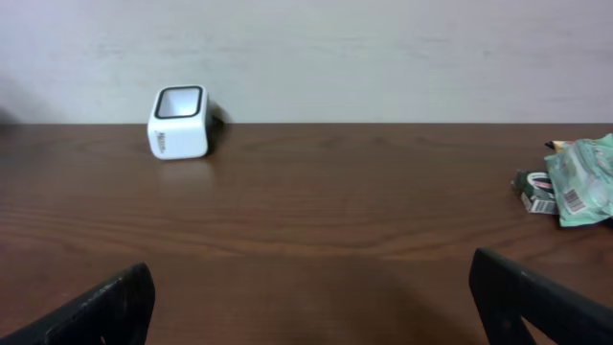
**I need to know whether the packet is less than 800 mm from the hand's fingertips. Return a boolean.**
True

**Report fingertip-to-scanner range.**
431 mm in a straight line.

